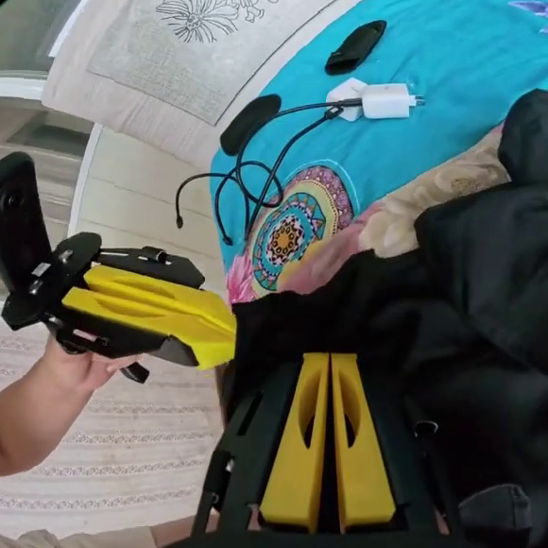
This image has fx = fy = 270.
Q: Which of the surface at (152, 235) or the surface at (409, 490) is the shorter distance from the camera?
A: surface at (409, 490)
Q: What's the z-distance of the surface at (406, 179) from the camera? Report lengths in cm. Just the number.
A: 23
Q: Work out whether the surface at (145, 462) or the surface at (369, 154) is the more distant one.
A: surface at (145, 462)
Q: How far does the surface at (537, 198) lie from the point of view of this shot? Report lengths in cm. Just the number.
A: 9
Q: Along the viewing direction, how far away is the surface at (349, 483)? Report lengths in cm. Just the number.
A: 5
